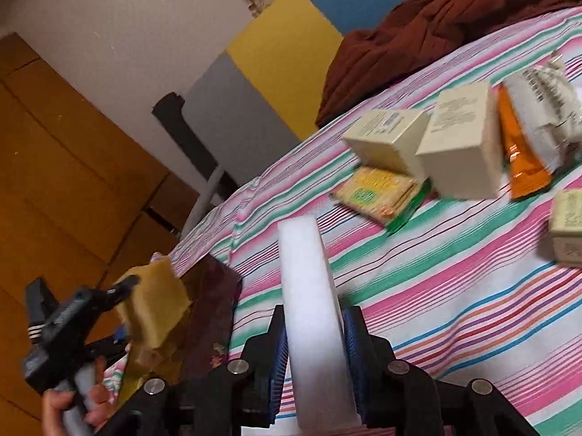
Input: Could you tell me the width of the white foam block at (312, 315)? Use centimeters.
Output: About 2.2 centimeters
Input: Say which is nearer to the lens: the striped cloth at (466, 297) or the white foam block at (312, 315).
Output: The white foam block
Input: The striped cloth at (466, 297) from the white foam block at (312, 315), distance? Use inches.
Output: About 4.0 inches
